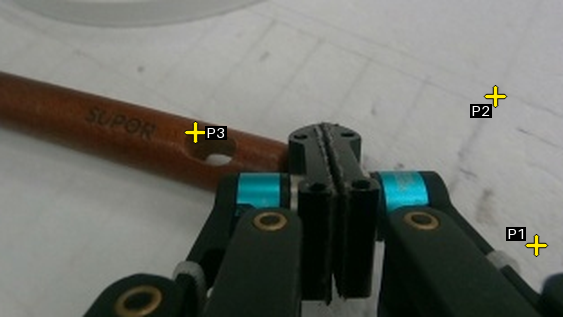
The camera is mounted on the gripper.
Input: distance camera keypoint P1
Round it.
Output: About 10 centimeters.
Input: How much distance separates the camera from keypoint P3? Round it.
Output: 9 centimeters or so.
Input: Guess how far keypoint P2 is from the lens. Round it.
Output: Looks like 12 centimeters.
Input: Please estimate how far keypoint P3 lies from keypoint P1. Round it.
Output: About 9 centimeters, straight-line.
